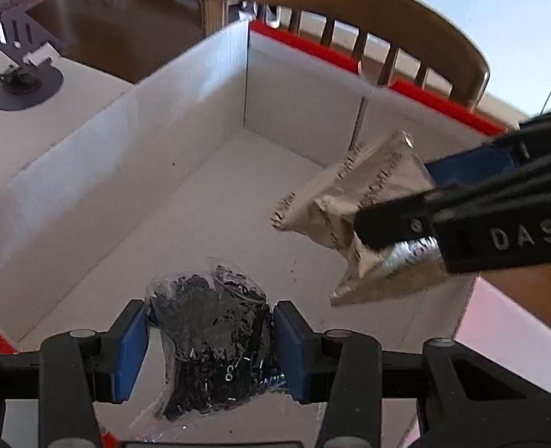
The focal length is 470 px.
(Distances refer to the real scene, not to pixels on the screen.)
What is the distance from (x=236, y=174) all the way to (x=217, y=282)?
9.09 inches

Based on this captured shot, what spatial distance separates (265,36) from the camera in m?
0.329

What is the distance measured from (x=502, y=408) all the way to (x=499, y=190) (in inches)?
3.12

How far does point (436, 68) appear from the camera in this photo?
0.578 m

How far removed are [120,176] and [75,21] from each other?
6.881 ft

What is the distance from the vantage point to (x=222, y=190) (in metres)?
0.360

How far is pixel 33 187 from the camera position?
22.3 cm

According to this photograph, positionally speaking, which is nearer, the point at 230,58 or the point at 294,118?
the point at 230,58

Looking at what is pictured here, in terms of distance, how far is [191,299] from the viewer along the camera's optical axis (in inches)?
5.65

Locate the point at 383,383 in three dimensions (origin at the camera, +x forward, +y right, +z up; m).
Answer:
(0.096, 0.024, -0.034)

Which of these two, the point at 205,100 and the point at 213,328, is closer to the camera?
the point at 213,328

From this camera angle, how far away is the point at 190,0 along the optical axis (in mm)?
2153

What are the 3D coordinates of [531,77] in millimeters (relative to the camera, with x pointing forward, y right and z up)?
(1566, 1006, 539)

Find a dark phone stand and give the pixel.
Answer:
(22, 69)

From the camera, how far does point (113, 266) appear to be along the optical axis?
1.004 ft

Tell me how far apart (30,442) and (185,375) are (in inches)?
6.56

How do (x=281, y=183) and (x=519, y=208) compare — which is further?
(x=281, y=183)

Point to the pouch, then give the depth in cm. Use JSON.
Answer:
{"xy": [326, 207], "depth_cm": 21.4}

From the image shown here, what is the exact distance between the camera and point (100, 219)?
11.36 inches
